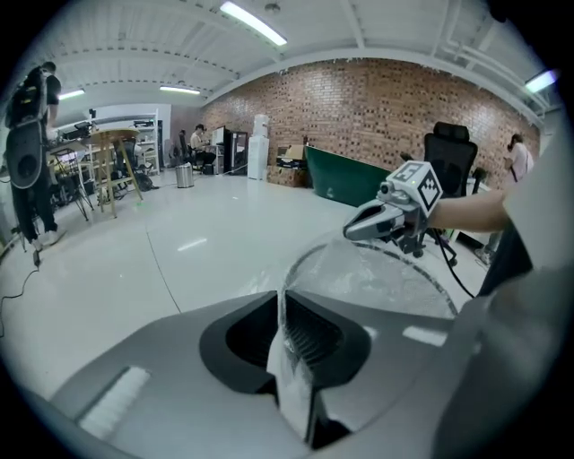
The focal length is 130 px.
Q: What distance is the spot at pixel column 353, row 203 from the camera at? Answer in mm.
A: around 1582 millimeters
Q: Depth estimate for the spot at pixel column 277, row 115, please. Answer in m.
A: around 2.30 meters
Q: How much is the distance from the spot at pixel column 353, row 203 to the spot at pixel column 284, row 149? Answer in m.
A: around 1.47 meters
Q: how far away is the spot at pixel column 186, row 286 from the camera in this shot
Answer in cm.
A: around 38 centimeters
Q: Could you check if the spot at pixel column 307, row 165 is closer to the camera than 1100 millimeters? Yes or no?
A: no
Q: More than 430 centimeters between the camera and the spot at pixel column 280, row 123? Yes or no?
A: no
